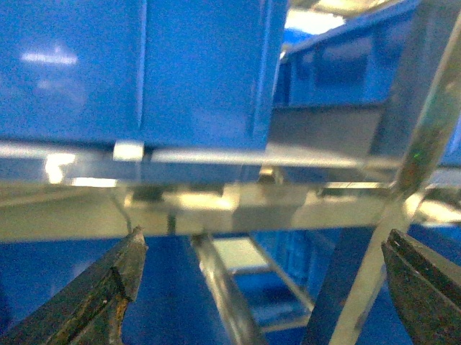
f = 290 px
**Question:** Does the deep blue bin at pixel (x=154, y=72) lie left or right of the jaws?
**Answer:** Going by the photo, left.

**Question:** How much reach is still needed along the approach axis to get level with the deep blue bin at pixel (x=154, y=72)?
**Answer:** Estimated 15.7 centimeters.

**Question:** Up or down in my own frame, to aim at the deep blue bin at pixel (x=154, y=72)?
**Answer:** The gripper should go up.

